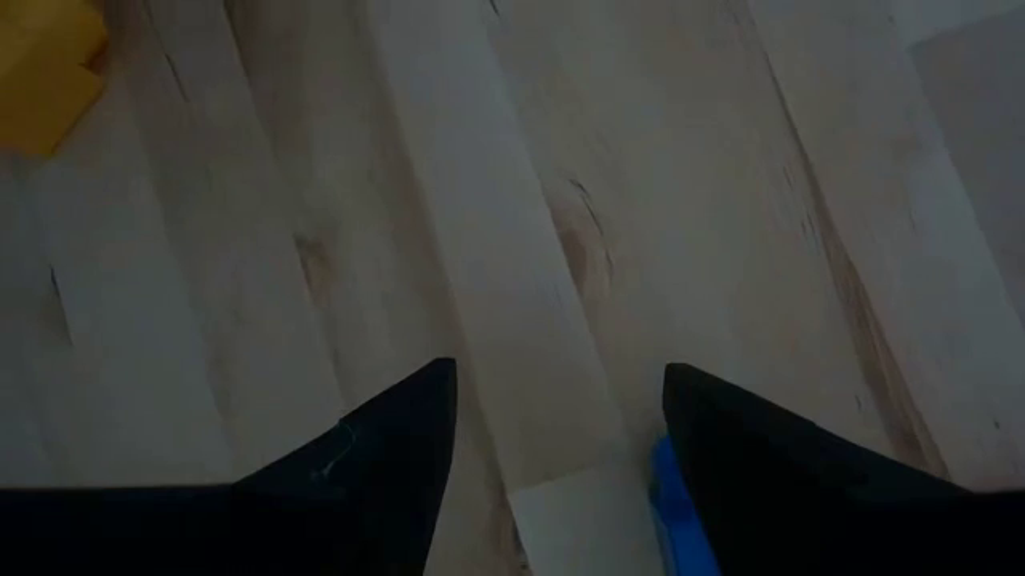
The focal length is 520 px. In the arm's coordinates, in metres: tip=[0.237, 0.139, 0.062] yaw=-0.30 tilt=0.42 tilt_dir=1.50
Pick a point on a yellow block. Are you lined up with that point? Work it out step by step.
Yellow block: at (52, 29)
Going straight down, the gripper lands at: (567, 354)
Error right in the image ≈ -0.178 m
Error up in the image ≈ 0.111 m
Image right, in the arm's axes = (cos(yaw), sin(yaw)) = (cos(-0.30), sin(-0.30)) = (0.955, -0.296)
Image up, in the arm's axes = (-sin(yaw), cos(yaw)) = (0.296, 0.955)
Move = error right × image right + error up × image up = -0.178 × (0.955, -0.296) + 0.111 × (0.296, 0.955) = (-0.137, 0.159) m
Goal = tip + move = (0.237, 0.139) + (-0.137, 0.159) = (0.100, 0.298) m
Length of the move = √((-0.137)² + 0.159²) = 0.210 m
Lined up (within 0.02 m)? 0.210 ≥ 0.02, so no
